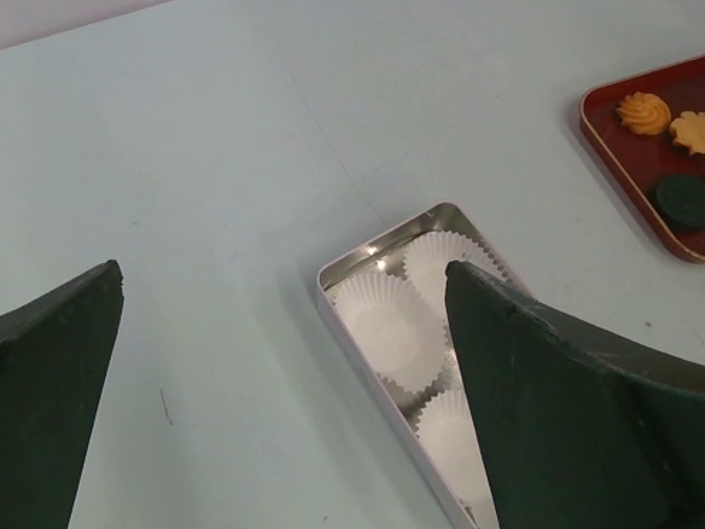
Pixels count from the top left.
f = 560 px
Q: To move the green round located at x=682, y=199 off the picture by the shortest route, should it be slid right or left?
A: right
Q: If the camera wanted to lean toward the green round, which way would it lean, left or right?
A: right
